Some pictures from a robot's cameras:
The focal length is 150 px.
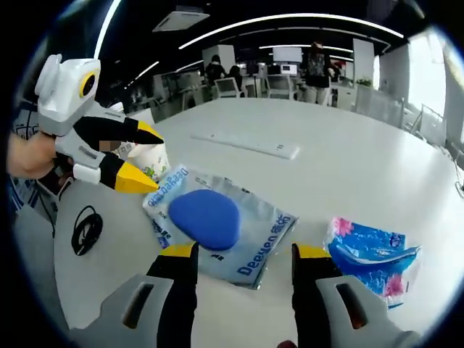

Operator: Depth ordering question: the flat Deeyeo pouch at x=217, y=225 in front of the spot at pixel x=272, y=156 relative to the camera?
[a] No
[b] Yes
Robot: [b]
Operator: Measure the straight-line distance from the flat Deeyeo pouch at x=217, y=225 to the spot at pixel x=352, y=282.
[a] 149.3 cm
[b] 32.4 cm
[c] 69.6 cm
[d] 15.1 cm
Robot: [d]
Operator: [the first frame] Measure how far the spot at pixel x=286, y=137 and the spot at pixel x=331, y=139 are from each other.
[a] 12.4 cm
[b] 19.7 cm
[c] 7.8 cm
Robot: [a]
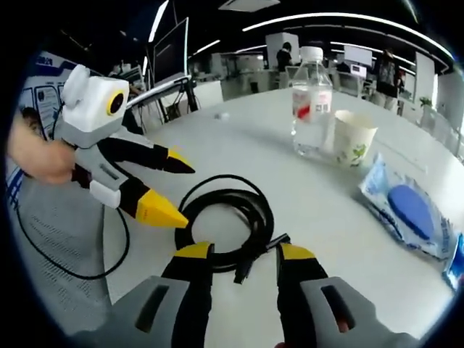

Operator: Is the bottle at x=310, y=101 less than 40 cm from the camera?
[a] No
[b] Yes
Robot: [b]
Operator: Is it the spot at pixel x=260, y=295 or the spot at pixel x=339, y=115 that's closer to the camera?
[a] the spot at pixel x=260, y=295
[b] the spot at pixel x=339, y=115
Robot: [a]
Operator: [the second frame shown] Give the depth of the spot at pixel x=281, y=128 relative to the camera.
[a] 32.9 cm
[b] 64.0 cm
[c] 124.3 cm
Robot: [a]
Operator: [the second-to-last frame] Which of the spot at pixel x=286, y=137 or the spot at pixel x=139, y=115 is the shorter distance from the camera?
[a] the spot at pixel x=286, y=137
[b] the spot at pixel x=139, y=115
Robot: [a]
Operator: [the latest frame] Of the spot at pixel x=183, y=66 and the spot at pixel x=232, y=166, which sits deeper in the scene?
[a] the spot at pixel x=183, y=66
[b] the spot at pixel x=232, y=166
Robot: [a]
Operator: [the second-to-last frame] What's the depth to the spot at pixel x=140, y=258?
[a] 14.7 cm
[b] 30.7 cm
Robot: [a]
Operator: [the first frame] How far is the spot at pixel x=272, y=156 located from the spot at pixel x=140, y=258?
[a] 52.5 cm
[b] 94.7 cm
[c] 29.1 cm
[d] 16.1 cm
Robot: [c]
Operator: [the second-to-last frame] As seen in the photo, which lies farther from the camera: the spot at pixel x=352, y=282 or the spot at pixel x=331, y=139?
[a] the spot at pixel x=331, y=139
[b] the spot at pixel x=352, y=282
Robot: [a]
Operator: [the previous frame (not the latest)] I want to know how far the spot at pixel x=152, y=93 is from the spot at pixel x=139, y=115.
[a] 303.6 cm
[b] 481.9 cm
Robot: [a]
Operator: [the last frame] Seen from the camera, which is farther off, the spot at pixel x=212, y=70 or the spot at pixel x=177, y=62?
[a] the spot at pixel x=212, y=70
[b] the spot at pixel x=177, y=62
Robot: [a]
